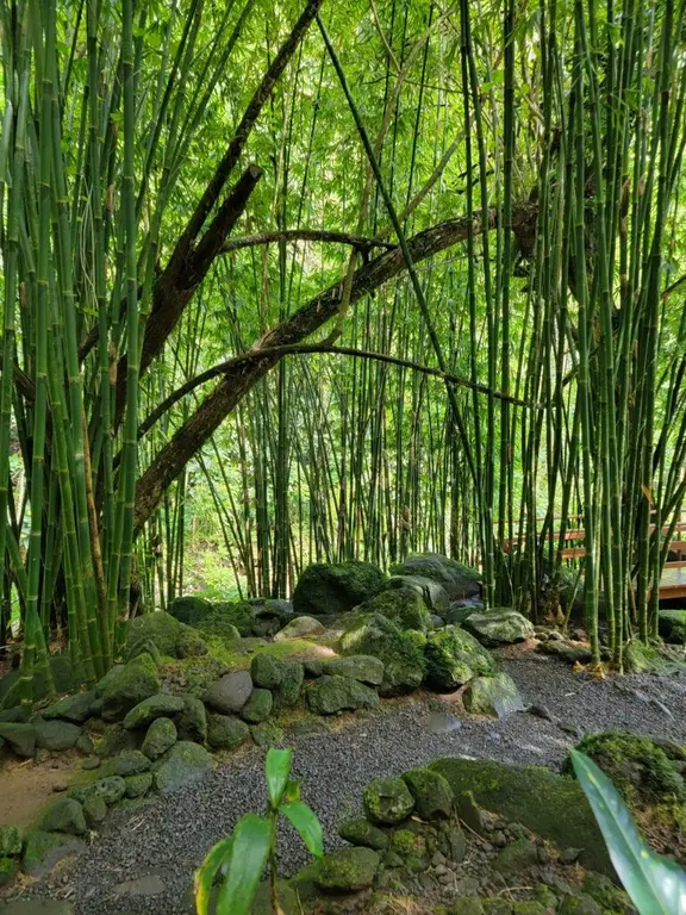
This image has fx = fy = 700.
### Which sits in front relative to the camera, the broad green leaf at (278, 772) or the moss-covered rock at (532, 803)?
The broad green leaf.

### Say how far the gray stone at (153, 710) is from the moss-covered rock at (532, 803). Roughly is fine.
1.8m.

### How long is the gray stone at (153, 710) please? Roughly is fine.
0.3m.

